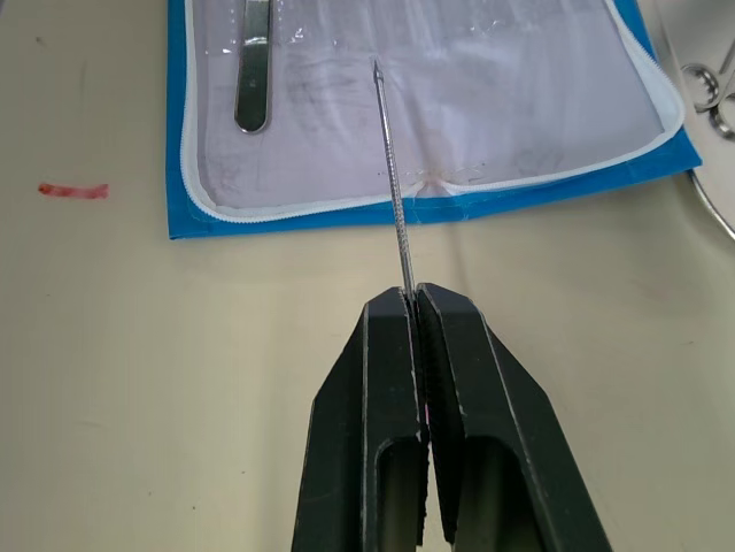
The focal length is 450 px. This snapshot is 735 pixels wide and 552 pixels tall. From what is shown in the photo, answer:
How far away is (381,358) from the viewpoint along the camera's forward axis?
2.69 inches

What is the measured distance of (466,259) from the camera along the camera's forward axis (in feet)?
0.535

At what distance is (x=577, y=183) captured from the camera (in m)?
0.154

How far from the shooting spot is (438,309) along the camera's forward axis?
0.258 ft

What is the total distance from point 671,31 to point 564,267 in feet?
0.446

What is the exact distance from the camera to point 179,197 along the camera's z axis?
15.2cm

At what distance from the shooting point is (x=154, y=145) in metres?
0.160

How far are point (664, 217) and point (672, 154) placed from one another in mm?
33

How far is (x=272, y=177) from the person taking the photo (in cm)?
15.6

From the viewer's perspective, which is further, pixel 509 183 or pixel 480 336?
pixel 509 183

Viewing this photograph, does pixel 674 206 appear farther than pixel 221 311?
Yes

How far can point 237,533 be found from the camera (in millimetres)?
131

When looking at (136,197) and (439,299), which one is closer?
(439,299)

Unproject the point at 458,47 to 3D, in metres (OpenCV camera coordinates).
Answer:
(0.038, -0.093, 0.185)

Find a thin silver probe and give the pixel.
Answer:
[394, 184]

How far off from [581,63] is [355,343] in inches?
6.70

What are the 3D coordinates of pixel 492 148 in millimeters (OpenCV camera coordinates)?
(48, -47, 173)

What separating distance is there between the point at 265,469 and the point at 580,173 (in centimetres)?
14.0
